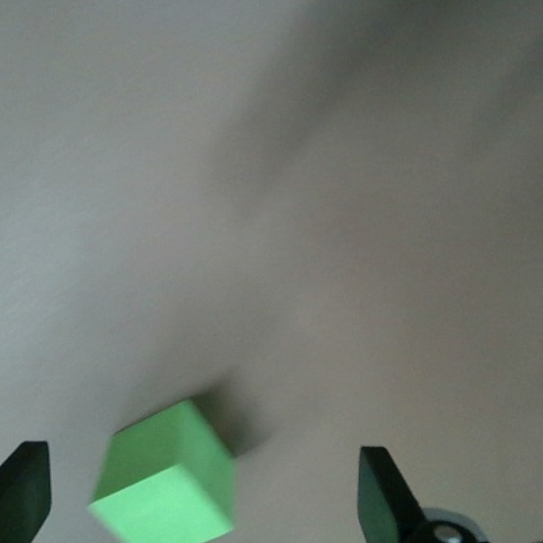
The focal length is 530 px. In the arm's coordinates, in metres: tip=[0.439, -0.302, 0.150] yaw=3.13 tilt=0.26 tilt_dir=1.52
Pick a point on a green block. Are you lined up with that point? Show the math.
Green block: pixel (163, 498)
Going straight down, the gripper lands at: (223, 287)
Offset right in the picture: about -0.036 m
Offset up in the picture: about -0.108 m
Picture right, in the arm's axes = (cos(yaw), sin(yaw)) = (cos(3.13), sin(3.13)) = (-1.000, 0.012)
Picture up, in the arm's axes = (-sin(yaw), cos(yaw)) = (-0.012, -1.000)
Move = offset right * picture right + offset up * picture up = -0.036 * (-1.000, 0.012) + (-0.108) * (-0.012, -1.000) = (0.037, 0.108) m
Target = tip + move = (0.439, -0.302) + (0.037, 0.108) = (0.476, -0.194) m
Distance to move = sqrt(0.037^2 + 0.108^2) = 0.114 m
Lined up (within 0.02 m)? 0.114 >= 0.02, so no
